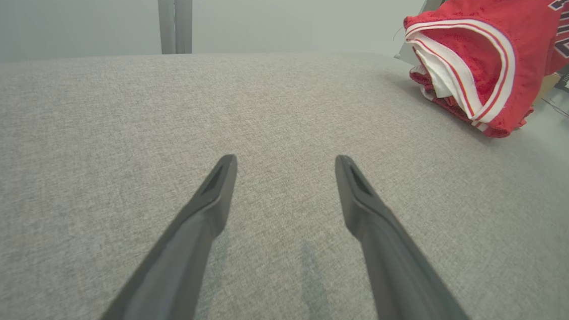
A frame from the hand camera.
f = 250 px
<question>Give the 3D distance separating pixel 107,63 and pixel 73,156. In millimetres, please. Roughly is fine.</question>
<answer>160 mm.</answer>
<question>How far away from the viewer does pixel 36,131 sit? In millimetres, please. Roughly is fine.</question>
<answer>150 mm.</answer>
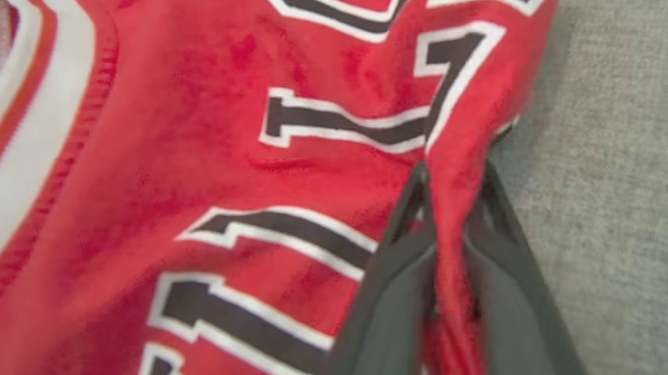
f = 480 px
<question>Give the 3D distance separating pixel 362,9 and pixel 506,212. In millimetres, please. Roughly is fine.</question>
<answer>57 mm.</answer>
<question>How far away from the viewer does pixel 506,212 sit? In millimetres, please. Roughly is fine.</question>
<answer>80 mm.</answer>
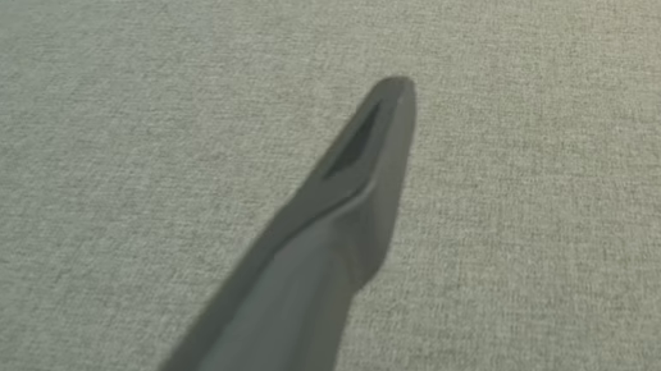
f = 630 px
<question>Give the 3D distance separating pixel 496,163 and pixel 621,145. In millimetres, please. Roughly is fine.</question>
<answer>47 mm.</answer>
<question>How far away from the viewer does pixel 285,45 sit? In millimetres, please. Roughly is fine.</question>
<answer>278 mm.</answer>
